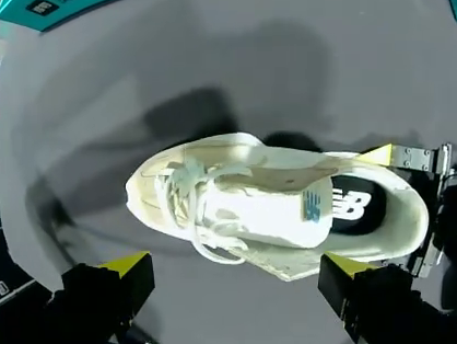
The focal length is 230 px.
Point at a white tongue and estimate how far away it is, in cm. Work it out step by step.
Position in the image: (280, 218)
Opposite edges: (199, 220), (331, 212)
Size in the image = √((331 − 199)² + (220 − 212)²) = 132 px
Physical size ≈ 10.4 cm
Depth = focal length × physical size / size in the image = 230 × 10.4 / 132 = 18.1 cm
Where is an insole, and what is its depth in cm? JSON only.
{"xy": [358, 196], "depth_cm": 20.4}
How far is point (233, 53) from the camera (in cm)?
23.9
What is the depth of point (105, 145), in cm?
28.1
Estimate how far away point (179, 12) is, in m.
0.238
